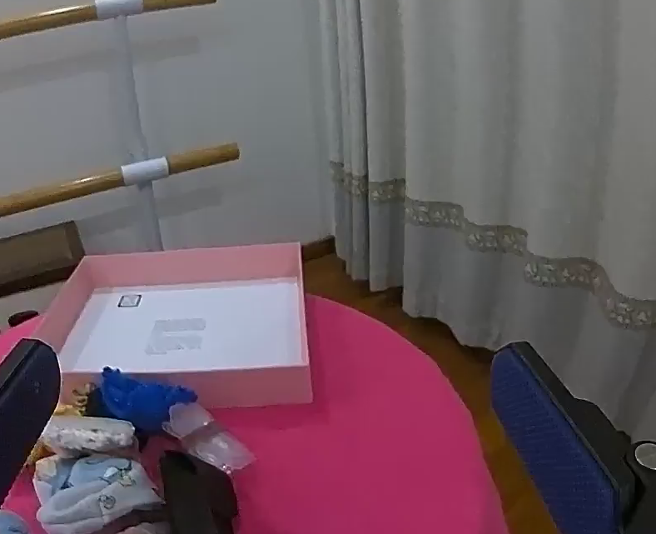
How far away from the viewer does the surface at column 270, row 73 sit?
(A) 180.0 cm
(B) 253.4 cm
(A)
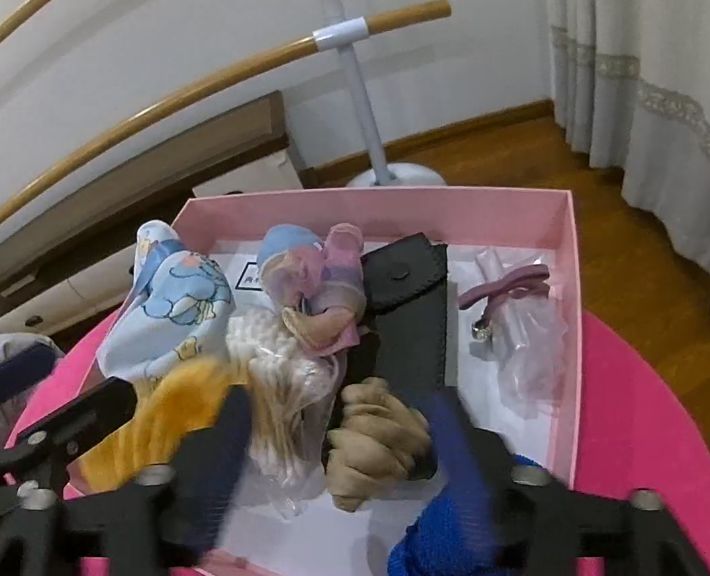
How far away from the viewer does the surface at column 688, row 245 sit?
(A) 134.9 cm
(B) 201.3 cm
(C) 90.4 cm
(C)
